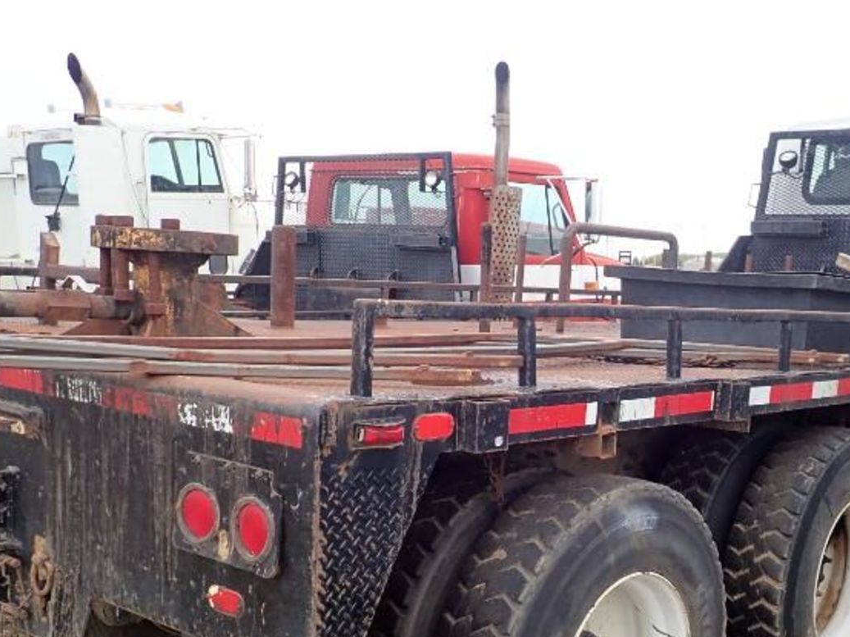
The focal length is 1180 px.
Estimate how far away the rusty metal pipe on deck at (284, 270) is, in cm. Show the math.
Endpoints: (284, 224), (282, 329)
Real size ≈ 32.6 cm
Size in the image = √((284 - 282)² + (329 - 224)²) = 105 px
Depth = focal length · real size / size in the image = 1180 · 32.6 / 105 = 366.4 cm
